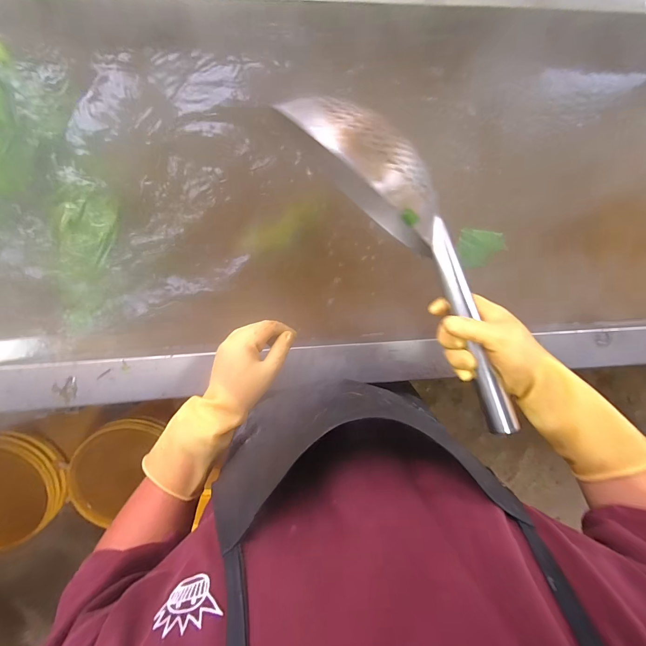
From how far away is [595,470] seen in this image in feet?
1.132

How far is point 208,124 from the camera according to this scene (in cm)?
55.8

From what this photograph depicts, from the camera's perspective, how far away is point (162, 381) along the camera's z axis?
0.533 meters

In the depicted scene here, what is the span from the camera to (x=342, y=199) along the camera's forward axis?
0.605 meters

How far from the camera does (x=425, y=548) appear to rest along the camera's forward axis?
0.213 metres

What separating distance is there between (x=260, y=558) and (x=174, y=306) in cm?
44.8

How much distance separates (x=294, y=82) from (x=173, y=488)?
62.5cm

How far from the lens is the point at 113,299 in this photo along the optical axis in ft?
1.864

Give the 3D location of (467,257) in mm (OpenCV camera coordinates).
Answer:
(265, -120, 624)

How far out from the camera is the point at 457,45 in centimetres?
55.9

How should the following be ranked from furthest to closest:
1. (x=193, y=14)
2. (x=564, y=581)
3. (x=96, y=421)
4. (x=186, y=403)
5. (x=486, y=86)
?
1. (x=96, y=421)
2. (x=486, y=86)
3. (x=193, y=14)
4. (x=186, y=403)
5. (x=564, y=581)

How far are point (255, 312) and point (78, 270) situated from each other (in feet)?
0.937

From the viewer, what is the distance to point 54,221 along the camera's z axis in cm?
53.5

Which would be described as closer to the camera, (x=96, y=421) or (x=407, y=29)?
(x=407, y=29)

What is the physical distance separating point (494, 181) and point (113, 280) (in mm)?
691

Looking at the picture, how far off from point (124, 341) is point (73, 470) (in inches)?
19.91

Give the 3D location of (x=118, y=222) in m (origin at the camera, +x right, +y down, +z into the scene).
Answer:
(-0.333, -0.164, 0.558)

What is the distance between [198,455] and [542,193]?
2.227 ft

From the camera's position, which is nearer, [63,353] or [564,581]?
[564,581]

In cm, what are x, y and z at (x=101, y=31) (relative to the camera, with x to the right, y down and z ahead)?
(-32.9, -43.3, 50.8)

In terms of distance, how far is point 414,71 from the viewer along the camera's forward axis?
0.583 meters

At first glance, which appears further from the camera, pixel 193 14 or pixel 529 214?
pixel 529 214

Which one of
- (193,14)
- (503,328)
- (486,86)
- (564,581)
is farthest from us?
(486,86)
